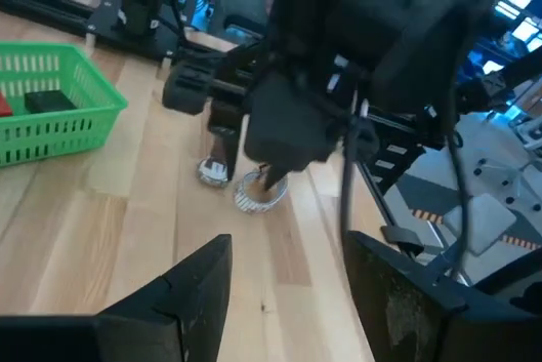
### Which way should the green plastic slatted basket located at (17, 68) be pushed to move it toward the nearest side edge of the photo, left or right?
left

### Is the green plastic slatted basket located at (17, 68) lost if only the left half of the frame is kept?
no

